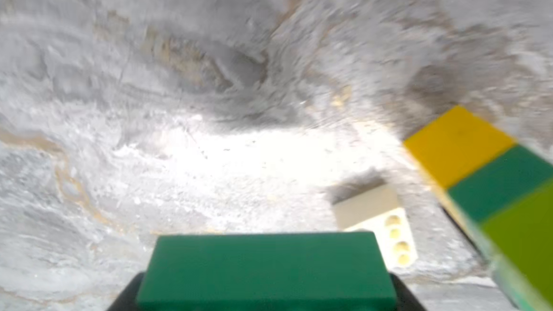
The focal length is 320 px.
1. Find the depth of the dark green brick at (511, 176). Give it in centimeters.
~11.0 centimetres.
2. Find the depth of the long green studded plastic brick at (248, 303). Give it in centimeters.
~7.4 centimetres.
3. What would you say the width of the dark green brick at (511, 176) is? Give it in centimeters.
~1.6 centimetres.
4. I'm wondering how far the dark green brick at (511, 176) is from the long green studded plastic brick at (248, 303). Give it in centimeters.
~9.8 centimetres.
